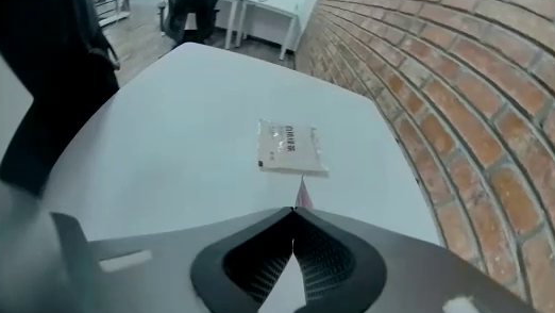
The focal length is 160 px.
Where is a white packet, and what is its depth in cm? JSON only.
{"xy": [284, 147], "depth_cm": 22.2}
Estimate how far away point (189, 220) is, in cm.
12.5
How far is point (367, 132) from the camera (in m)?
0.35
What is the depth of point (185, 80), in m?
0.25
